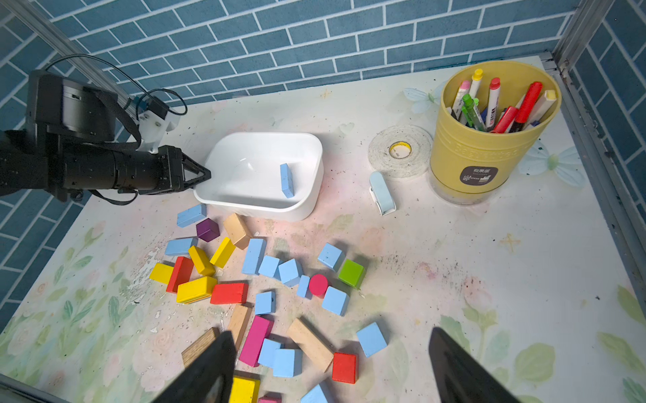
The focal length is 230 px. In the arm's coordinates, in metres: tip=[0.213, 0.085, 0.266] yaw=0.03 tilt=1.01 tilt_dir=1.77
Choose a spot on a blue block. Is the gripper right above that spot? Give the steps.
Blue block: at (371, 338)
Spot straight below the gripper: (373, 345)
Gap right in the image ~ -0.002 m
Gap up in the image ~ 0.008 m
Image right, in the arm's axes = (cos(yaw), sin(yaw)) = (cos(0.03), sin(0.03)) = (1.000, 0.030)
Image up, in the arm's axes = (-sin(yaw), cos(yaw)) = (-0.030, 1.000)
Move = gap right * image right + gap up * image up = -0.002 * (1.000, 0.030) + 0.008 * (-0.030, 1.000) = (-0.002, 0.008) m
New position = tip + move = (0.213, 0.085) + (-0.002, 0.008) = (0.211, 0.093) m
Length of the move = sqrt((-0.002)**2 + 0.008**2) = 0.008 m
Lined up (within 0.02 m)? 0.008 < 0.02, so yes
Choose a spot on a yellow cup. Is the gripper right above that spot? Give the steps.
Yellow cup: at (474, 158)
Spot straight below the gripper: (373, 345)
Gap right in the image ~ 0.146 m
Gap up in the image ~ 0.187 m
Image right, in the arm's axes = (cos(yaw), sin(yaw)) = (cos(0.03), sin(0.03)) = (1.000, 0.030)
Image up, in the arm's axes = (-sin(yaw), cos(yaw)) = (-0.030, 1.000)
Move = gap right * image right + gap up * image up = 0.146 * (1.000, 0.030) + 0.187 * (-0.030, 1.000) = (0.140, 0.191) m
New position = tip + move = (0.213, 0.085) + (0.140, 0.191) = (0.353, 0.276) m
Length of the move = sqrt(0.140**2 + 0.191**2) = 0.237 m
Lined up (within 0.02 m)? 0.237 >= 0.02, so no
